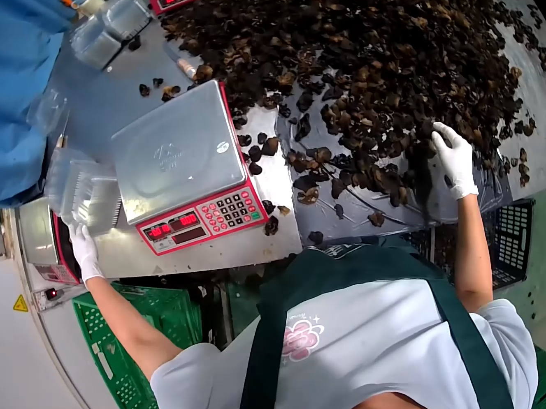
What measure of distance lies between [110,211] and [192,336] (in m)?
0.461

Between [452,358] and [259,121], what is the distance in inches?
21.61

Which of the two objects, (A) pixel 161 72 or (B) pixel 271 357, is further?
(A) pixel 161 72

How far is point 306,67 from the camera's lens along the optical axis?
0.509 meters

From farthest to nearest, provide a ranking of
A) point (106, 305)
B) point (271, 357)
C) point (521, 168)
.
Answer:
point (521, 168), point (106, 305), point (271, 357)

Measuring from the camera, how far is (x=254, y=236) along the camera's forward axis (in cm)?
55.5

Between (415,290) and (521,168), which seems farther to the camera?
(521,168)

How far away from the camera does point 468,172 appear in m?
0.342

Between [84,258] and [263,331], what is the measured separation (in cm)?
45.2

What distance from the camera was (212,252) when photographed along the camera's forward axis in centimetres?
57.3

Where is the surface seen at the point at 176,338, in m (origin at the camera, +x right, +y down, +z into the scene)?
(-0.283, 0.386, 0.620)

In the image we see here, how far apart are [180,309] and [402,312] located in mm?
664

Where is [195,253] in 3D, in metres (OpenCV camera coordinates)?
(-0.186, 0.119, 0.582)

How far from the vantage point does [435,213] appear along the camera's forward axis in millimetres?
490

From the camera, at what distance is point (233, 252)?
564 millimetres

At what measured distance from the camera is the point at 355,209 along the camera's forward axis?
1.709ft

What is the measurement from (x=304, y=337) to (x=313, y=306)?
0.120 feet

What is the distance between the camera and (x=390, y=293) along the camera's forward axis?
24.1cm

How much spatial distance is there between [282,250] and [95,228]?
473mm

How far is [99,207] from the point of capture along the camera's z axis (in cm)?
51.5

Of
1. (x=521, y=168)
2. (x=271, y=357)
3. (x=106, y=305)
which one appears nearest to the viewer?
(x=271, y=357)

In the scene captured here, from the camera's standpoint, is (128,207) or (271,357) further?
(128,207)

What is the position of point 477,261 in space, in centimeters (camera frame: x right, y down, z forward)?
(33.7, 9.8, 31.1)
